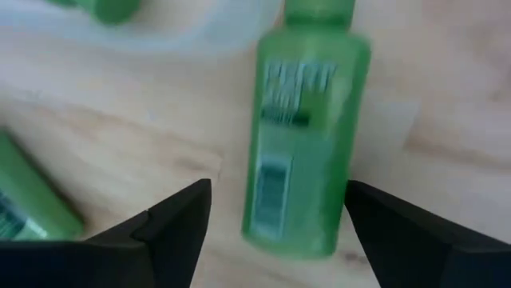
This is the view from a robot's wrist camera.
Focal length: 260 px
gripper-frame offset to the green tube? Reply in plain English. Shift 0.6 cm to the right, 2.7 cm up and 1.9 cm back.
